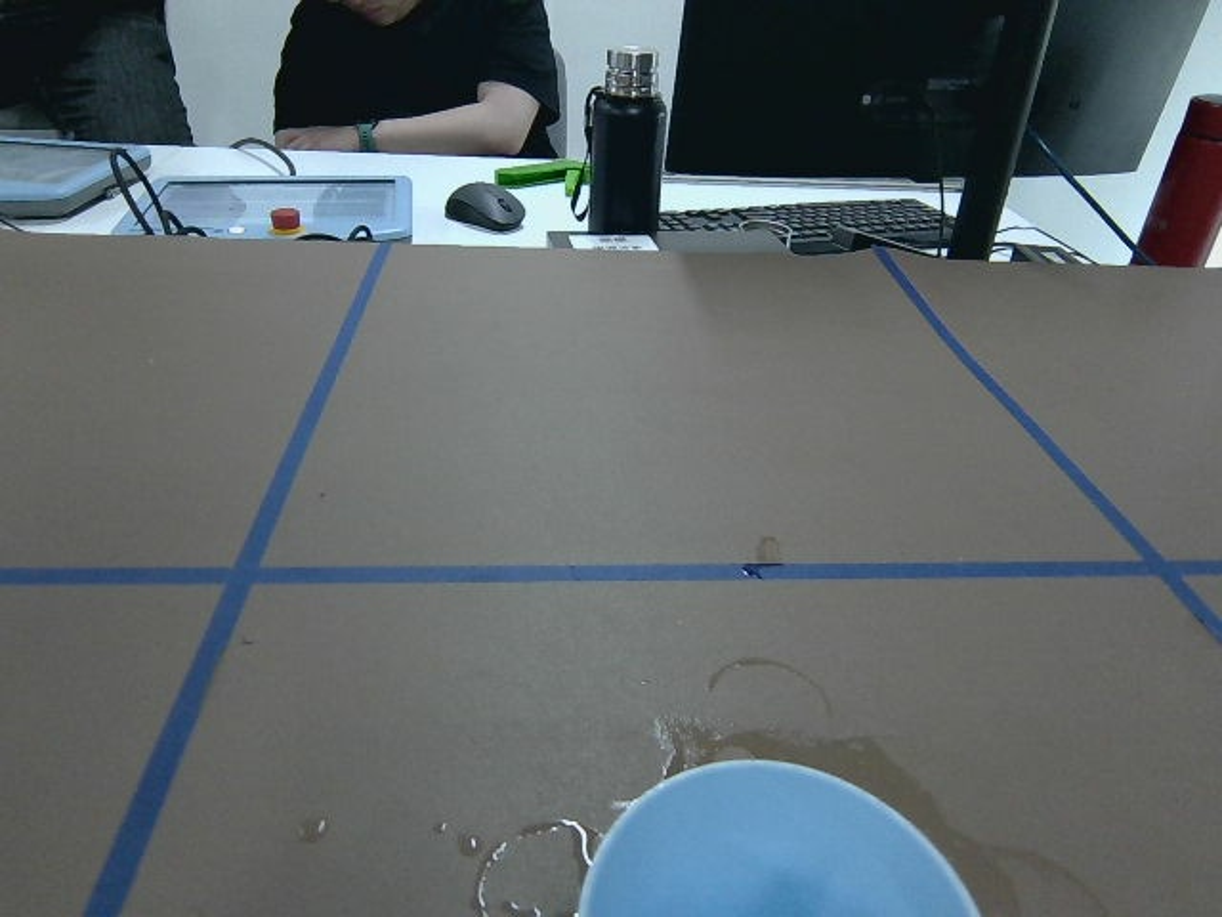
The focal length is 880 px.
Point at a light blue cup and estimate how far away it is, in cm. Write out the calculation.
Location: (736, 839)
Edges: (606, 838), (925, 838)
Apparent span = 925 - 606 = 319 px
True span ~ 7.2 cm
Depth = focal length * true span / apparent span = 880 * 7.2 / 319 = 19.9 cm
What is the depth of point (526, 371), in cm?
52.3
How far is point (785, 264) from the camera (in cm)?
70.4
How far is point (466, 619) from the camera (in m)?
0.342
